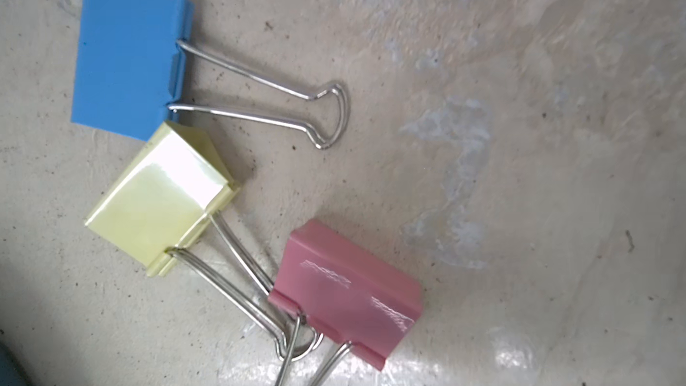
(1) Roughly how long would you say the yellow clip seen at 175,185 is? In cm, please.
Solution: 5.3
(2) i need the depth for the yellow clip seen at 175,185
In cm, please.
Solution: 12.3
